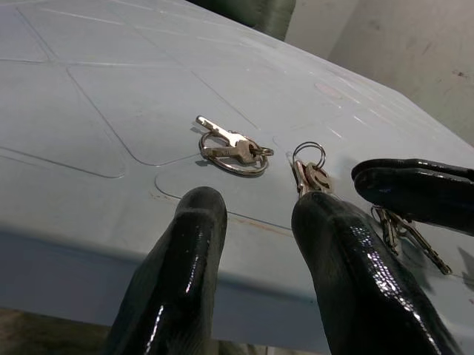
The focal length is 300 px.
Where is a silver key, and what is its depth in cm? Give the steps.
Location: (231, 137)
Endpoints: (195, 120), (237, 141)
Size in the image = sqrt((237 - 195)**2 + (141 - 120)**2) = 47 px
Real size ~ 3.1 cm
Distance from the camera = focal length * real size / size in the image = 300 * 3.1 / 47 = 19.8 cm
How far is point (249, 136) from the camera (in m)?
0.216
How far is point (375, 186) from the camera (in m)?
0.179
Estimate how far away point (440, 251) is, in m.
0.191
